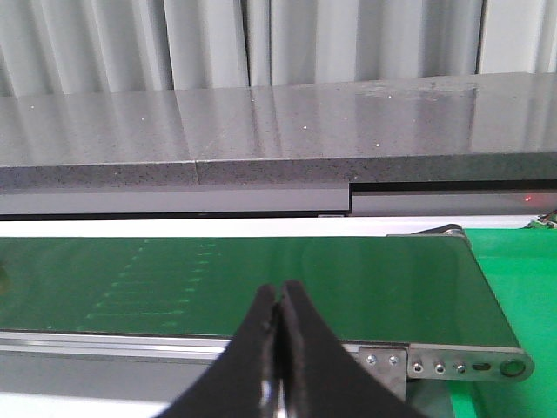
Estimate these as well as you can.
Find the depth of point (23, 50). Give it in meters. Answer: 1.267 m
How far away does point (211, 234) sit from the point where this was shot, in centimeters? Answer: 61.2 cm
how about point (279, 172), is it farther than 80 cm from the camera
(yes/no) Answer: no
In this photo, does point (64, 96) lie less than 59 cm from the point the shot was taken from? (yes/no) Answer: no
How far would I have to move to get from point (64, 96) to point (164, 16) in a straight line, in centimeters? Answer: 36.6 cm
